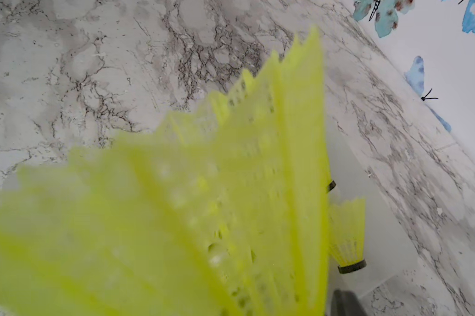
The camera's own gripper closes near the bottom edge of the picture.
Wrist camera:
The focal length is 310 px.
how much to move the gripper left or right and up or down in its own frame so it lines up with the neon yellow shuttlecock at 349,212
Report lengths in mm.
60 millimetres to the right, then 96 millimetres down
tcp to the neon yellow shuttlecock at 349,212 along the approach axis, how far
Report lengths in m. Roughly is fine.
0.16 metres
